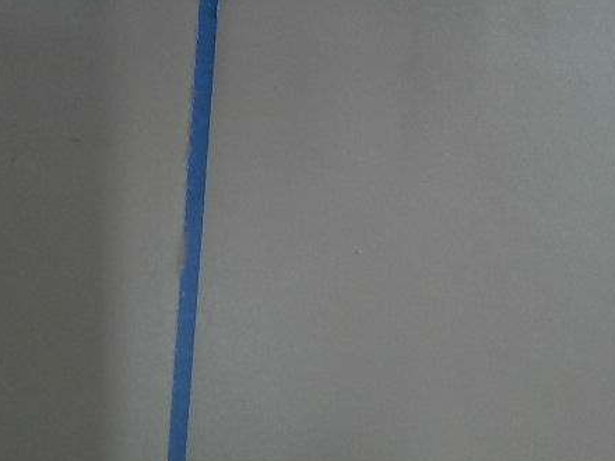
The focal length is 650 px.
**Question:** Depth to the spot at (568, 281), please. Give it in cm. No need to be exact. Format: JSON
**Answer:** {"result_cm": 36}

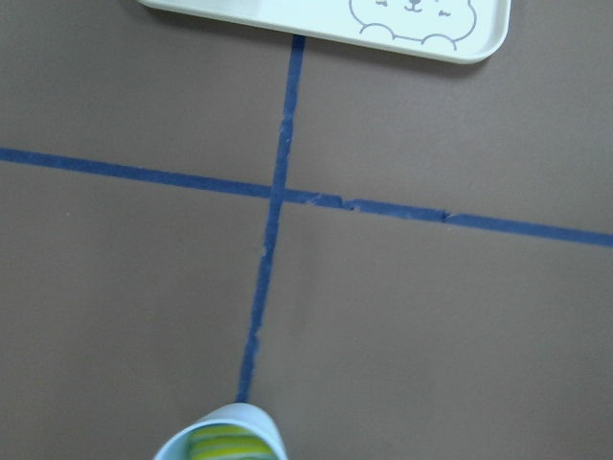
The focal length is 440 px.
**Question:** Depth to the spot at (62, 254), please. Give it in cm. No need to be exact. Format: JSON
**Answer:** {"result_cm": 32}

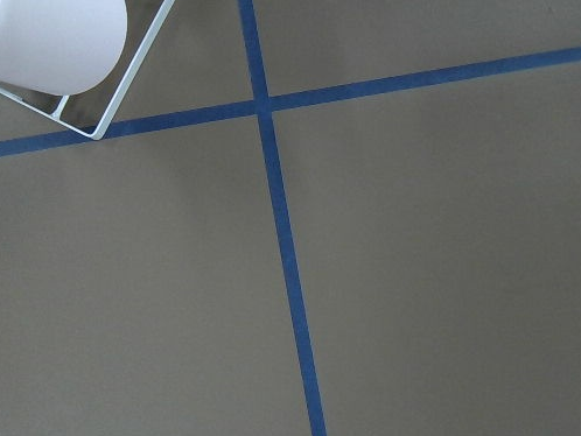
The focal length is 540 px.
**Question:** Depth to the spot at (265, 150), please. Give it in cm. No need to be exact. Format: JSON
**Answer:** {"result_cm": 37}

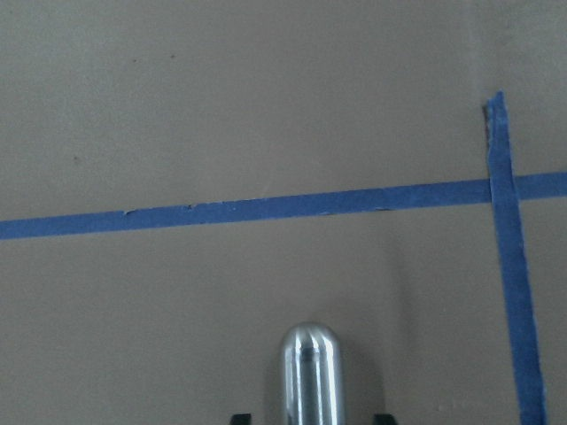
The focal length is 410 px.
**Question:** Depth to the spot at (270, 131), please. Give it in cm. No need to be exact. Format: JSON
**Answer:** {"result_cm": 19}

